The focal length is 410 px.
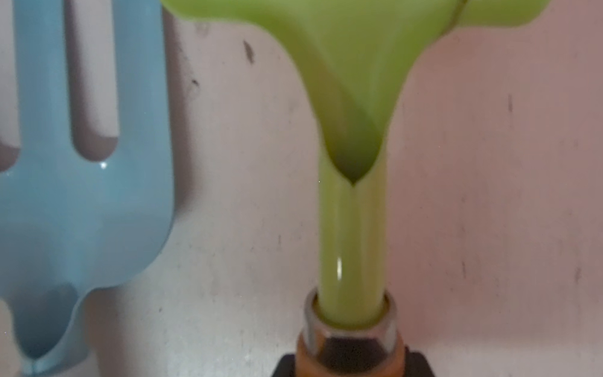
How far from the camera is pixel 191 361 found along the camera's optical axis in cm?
12.0

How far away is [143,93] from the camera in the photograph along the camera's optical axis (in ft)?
0.34

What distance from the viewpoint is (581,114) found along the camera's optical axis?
0.316 ft

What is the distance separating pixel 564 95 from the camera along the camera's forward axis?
96mm

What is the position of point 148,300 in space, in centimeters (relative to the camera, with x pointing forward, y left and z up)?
(11.9, 4.0, -2.7)

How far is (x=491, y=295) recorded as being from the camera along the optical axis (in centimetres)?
10.6

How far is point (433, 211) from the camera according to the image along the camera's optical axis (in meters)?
0.10

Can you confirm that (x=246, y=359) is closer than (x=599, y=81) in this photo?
No

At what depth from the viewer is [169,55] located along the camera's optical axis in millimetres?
108

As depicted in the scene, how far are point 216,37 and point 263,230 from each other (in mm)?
49

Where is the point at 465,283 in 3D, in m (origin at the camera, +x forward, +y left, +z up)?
(0.107, -0.045, -0.024)

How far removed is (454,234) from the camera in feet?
0.35

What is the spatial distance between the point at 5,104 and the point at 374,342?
107 millimetres

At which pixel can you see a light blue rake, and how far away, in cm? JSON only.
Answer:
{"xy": [48, 159], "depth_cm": 11.0}

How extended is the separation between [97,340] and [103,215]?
3.5 cm

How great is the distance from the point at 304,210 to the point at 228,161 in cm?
2.3
